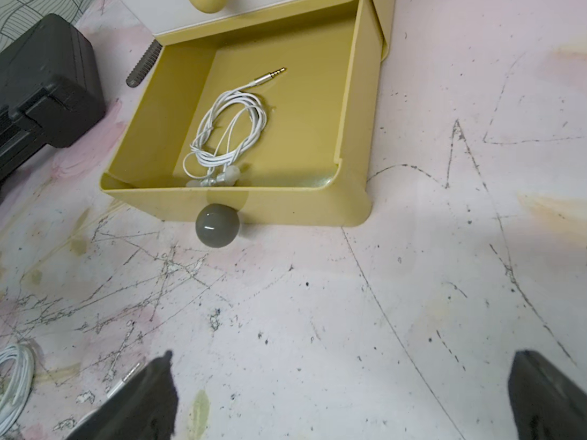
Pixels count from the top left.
Where does the white coiled wired earphone located at (x=227, y=132) sit, left or right, with respect to the gripper?

Left, no doubt.

How far must the end effector move forward until its tips are level with the white coiled wired earphone located at (x=227, y=132), in centimeters?

About 24.4 centimetres, forward only.

